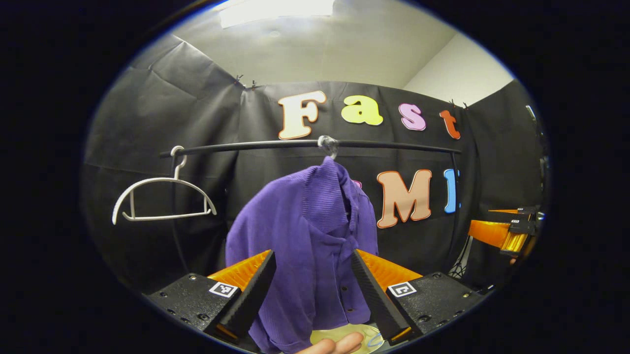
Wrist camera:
The depth of the thin black rail @ (x=393, y=145) is 33.5 cm.
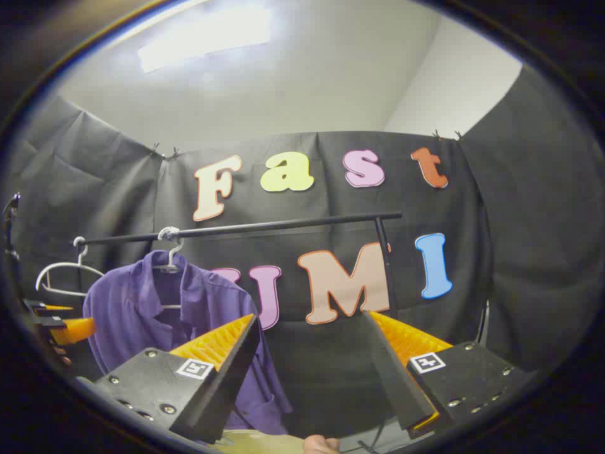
The depth of point (x=358, y=236) is 74.2 cm.
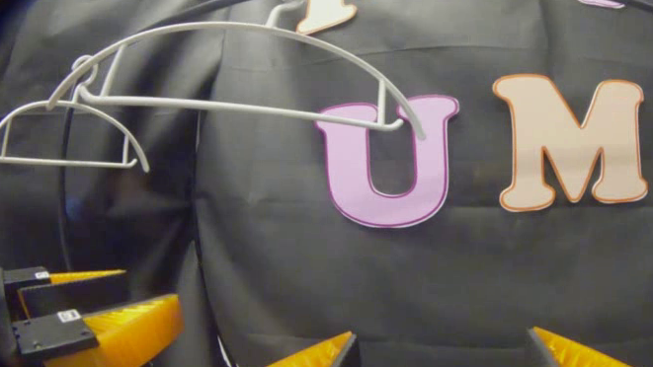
The depth of point (x=353, y=279) is 64.0 cm.
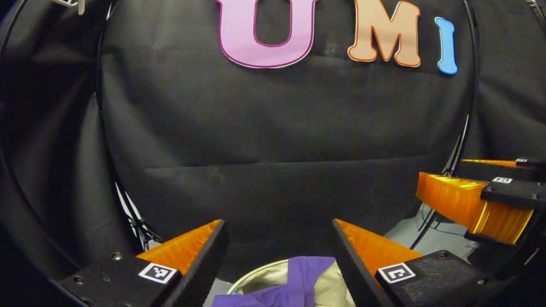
The depth of point (x=188, y=15) is 37.6 cm.
